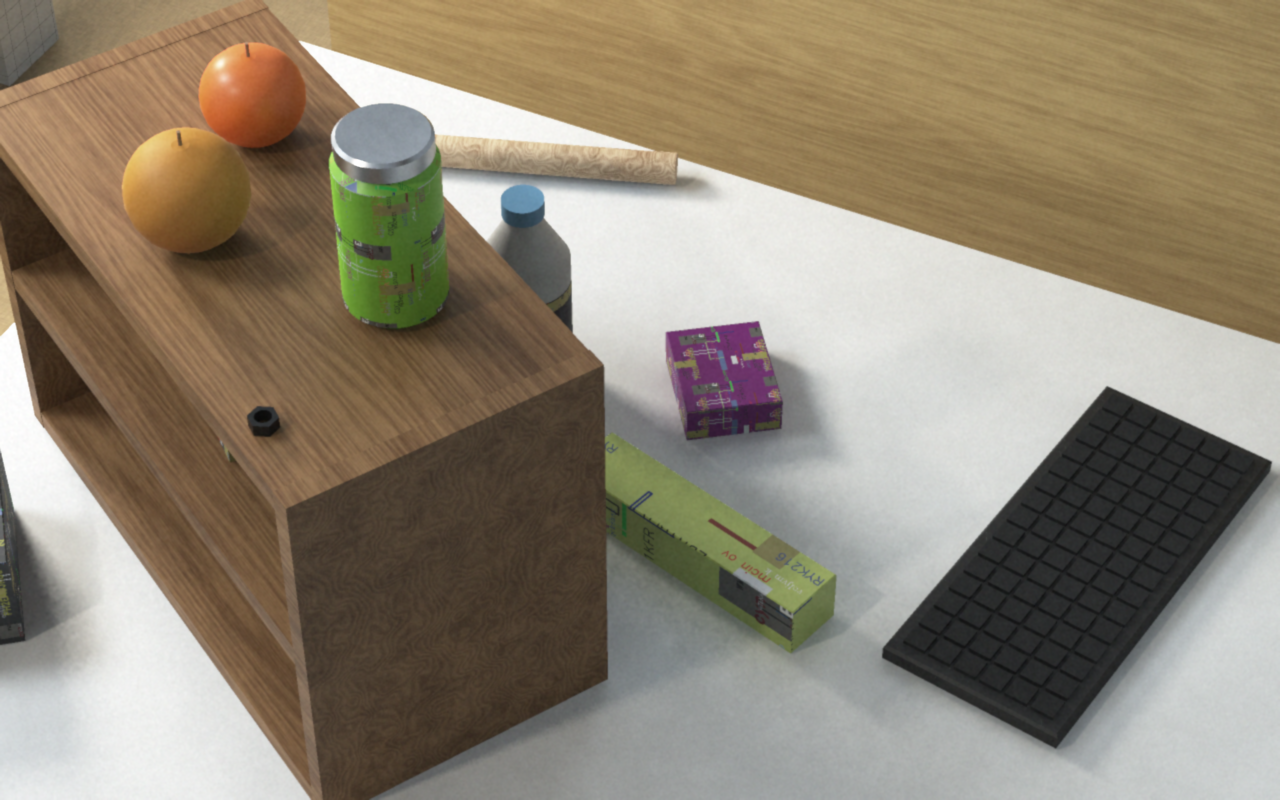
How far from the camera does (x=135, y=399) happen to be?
5.938 ft

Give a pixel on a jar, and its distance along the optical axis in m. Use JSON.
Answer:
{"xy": [389, 215], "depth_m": 1.593}

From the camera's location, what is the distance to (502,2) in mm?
2310

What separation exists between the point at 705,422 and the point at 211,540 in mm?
407

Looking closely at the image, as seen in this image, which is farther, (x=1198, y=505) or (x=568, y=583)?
(x=1198, y=505)

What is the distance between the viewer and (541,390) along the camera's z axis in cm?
162.4

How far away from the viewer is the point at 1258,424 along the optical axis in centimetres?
200.4

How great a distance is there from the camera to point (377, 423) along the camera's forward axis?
1.61 meters

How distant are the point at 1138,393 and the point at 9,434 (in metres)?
0.80

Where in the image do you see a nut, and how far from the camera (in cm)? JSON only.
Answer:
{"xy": [262, 416], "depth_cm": 160.5}

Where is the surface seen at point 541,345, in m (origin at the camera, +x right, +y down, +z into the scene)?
(-0.058, -0.032, 1.652)

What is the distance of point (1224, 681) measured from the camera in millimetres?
1836

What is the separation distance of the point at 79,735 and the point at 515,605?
0.30m

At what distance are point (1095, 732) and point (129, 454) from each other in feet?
2.25

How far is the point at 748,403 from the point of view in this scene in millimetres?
1979

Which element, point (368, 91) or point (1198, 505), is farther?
point (368, 91)

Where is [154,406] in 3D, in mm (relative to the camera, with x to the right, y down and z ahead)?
(-310, 4, 1805)

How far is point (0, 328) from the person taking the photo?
328.0 cm

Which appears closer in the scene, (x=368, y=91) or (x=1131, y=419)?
(x=1131, y=419)
